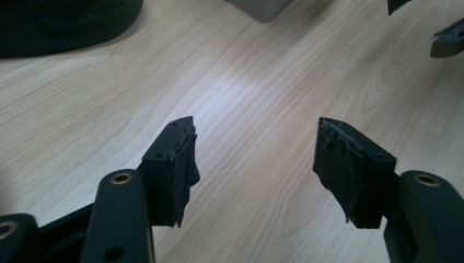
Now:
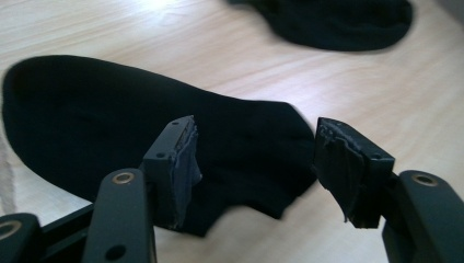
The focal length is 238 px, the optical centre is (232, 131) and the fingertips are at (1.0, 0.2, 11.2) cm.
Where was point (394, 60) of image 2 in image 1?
[132, 46]
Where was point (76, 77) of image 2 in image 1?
out of view
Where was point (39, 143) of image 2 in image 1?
out of view
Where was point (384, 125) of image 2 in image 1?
[111, 124]
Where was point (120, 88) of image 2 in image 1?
out of view
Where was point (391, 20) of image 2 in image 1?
[109, 5]
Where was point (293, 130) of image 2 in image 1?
out of view
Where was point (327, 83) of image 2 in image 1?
[36, 96]
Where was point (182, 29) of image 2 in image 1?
out of view
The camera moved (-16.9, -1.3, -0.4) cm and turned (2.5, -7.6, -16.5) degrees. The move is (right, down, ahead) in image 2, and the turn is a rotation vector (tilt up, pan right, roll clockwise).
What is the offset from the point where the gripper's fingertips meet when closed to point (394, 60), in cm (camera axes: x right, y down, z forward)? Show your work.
Same point in image 1: (132, 46)
Lens distortion: small
Without the rotation = (132, 46) rotated by (-2.5, 7.6, 16.5) degrees = (193, 41)
Parallax in x = 193 - 394 = -201 px
Pixels from centre = 193 - 232 = -39 px
Depth = (focal length · move right - pixels from centre · move ahead) / parallax = (238 · (-16.9) - (-39) · (-0.4)) / (-201) = (-4022.2 - 15.6) / (-201) = -4037.8 / (-201) = 20.1 cm
Right of the camera = (x - centre x) · depth / focal length = (394 - 232) · 20.1 / 238 = 13.7 cm
Down from the camera = (y - centre y) · depth / focal length = (60 - 131) · 20.1 / 238 = -6.0 cm
From the fingertips = (right, down, depth) - fingertips = (13.7, -6.0, 20.1) - (1.0, 0.2, 11.2) = (12.7, -6.2, 8.9) cm
Between the fingers? no
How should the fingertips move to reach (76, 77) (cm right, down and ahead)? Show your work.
Same point in image 1: out of view, so can't triangulate
Depth ≈ 13.5 cm
Right of the camera = (x - centre x) · depth / focal length = (76 - 232) · 13.5 / 238 = -8.8 cm
Down from the camera = (y - centre y) · depth / focal length = (77 - 131) · 13.5 / 238 = -3.1 cm
From the fingertips = (right, down, depth) - fingertips = (-8.8, -3.1, 13.5) - (1.0, 0.2, 11.2) = (-9.8, -3.3, 2.3) cm
Between the fingers? no
